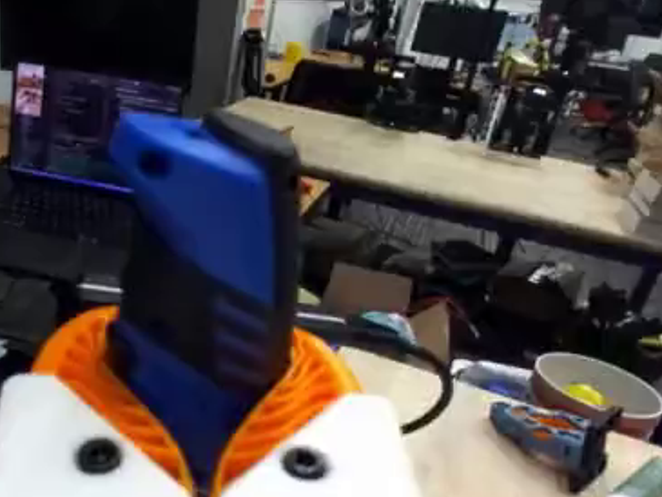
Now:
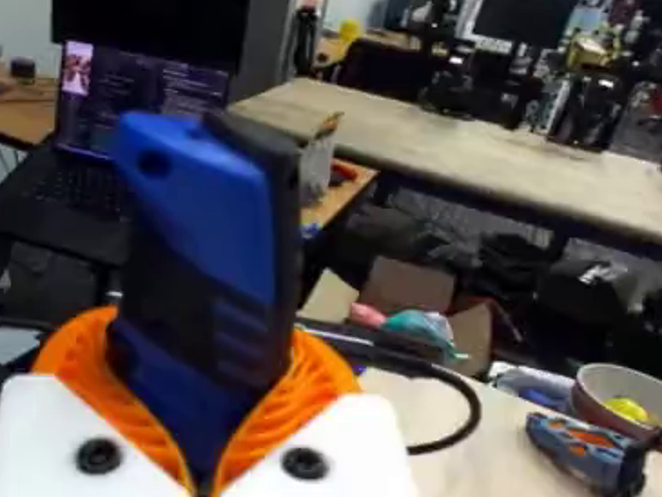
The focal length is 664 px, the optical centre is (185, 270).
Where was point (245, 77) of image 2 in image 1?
[196, 96]
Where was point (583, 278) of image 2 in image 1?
[531, 278]
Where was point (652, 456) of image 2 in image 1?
[610, 435]
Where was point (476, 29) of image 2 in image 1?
[414, 47]
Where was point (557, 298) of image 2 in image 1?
[508, 298]
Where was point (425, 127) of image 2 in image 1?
[373, 140]
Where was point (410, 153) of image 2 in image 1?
[361, 164]
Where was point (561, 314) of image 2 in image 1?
[513, 315]
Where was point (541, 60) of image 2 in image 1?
[477, 74]
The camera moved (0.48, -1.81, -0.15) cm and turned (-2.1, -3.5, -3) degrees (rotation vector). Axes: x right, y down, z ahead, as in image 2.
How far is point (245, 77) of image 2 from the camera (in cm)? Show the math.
In image 1: (196, 96)
Lens distortion: small
Corrected for the turn = (196, 96) rotated by (2.1, 3.5, 3) degrees = (247, 71)
Parallax in y = 71 - 77 = -6 px, too small to triangulate
Depth: about 314.2 cm
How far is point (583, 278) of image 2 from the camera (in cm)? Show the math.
In image 1: (531, 278)
Lens distortion: small
Corrected for the turn = (531, 278) rotated by (2.1, 3.5, 3) degrees = (584, 273)
Parallax in y = 273 - 278 = -5 px, too small to triangulate
Depth: about 248.9 cm
